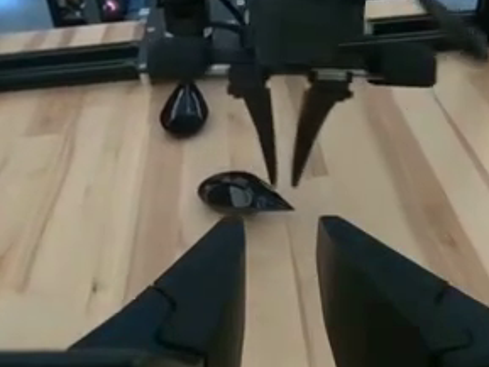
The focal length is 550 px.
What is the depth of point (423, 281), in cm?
7.6
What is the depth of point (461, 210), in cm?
43.4
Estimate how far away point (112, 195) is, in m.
0.488
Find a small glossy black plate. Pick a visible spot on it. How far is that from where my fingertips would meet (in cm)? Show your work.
Where the fingertips would meet: at (284, 245), depth ≈ 11.0 cm
Small glossy black plate: at (234, 191), depth ≈ 45.9 cm
Ahead = object depth - fingertip depth = 45.9 - 11.0 = 34.9 cm
Right of the fingertips ≈ -1.0 cm
Down from the fingertips ≈ 1.7 cm
Straight-line distance = √(ahead² + right² + down²) = √(34.9² + (-1.0)² + 1.7²) = 35.0 cm
